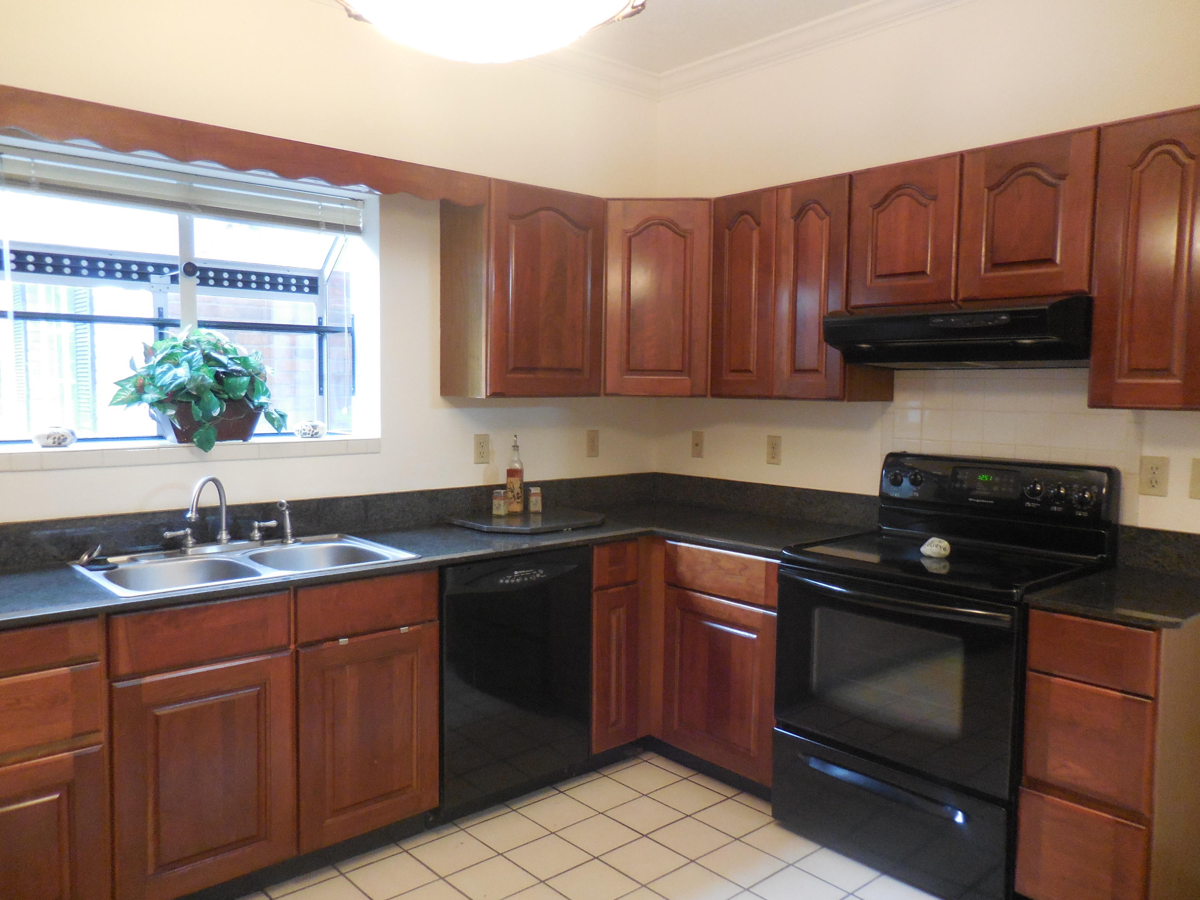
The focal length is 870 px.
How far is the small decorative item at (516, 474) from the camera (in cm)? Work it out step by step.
Opposite edges: (515, 437), (515, 513)
Physical size ≈ 30.1 cm
Size in the image = 513 - 437 = 76 px
Distance from the camera = focal length · physical size / size in the image = 870 · 30.1 / 76 = 344.6 cm
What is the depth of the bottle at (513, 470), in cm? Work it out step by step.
Opposite edges: (515, 437), (514, 513)
Physical size ≈ 30.0 cm
Size in the image = √((515 - 514)² + (513 - 437)²) = 76 px
Distance from the camera = focal length · physical size / size in the image = 870 · 30.0 / 76 = 343.4 cm
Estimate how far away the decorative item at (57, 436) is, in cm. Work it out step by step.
Opposite edges: (32, 437), (76, 436)
Physical size ≈ 13.7 cm
Size in the image = √((76 - 32)² + (437 - 436)²) = 44 px
Distance from the camera = focal length · physical size / size in the image = 870 · 13.7 / 44 = 270.9 cm
